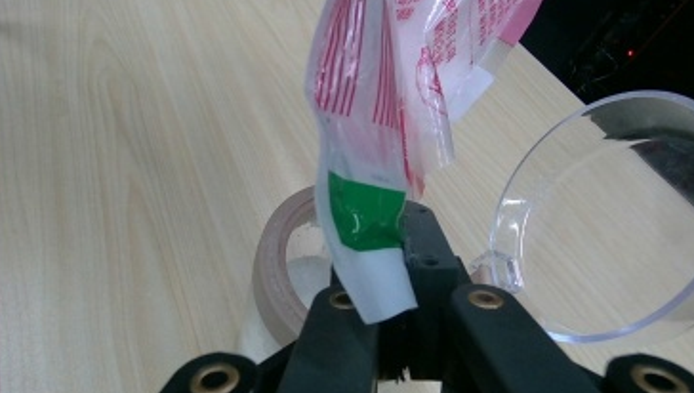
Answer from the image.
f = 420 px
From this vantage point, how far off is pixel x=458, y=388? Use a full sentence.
Pixel x=458, y=388 is at a depth of 0.072 meters.
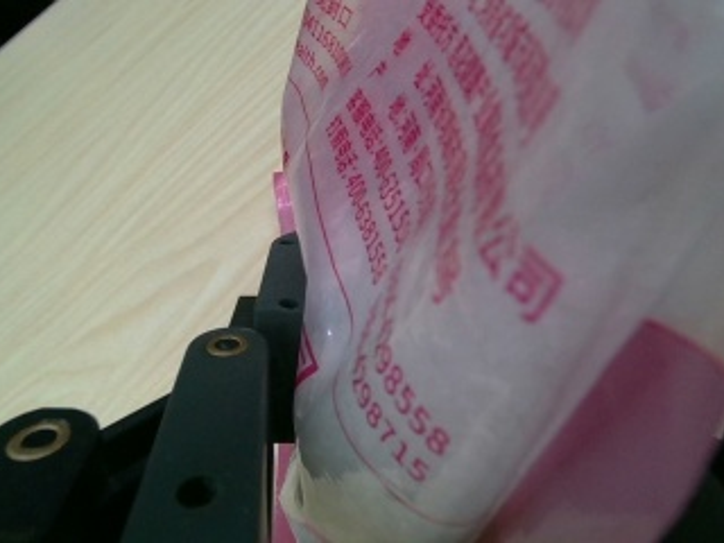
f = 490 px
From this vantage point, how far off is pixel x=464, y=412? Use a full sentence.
Pixel x=464, y=412 is at a depth of 0.057 meters.
